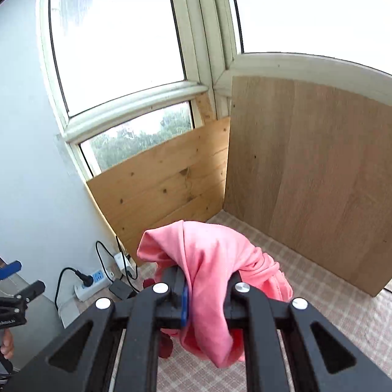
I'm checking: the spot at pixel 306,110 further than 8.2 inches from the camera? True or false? True
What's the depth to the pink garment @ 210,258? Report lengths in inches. It's about 3.5 inches away.
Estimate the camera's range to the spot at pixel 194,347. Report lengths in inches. Looks like 3.2 inches.
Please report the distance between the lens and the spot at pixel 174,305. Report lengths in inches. Depth: 2.8 inches.
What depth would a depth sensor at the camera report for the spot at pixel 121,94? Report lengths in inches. Looks like 17.8 inches.
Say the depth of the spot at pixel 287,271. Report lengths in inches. It's 16.3 inches away.
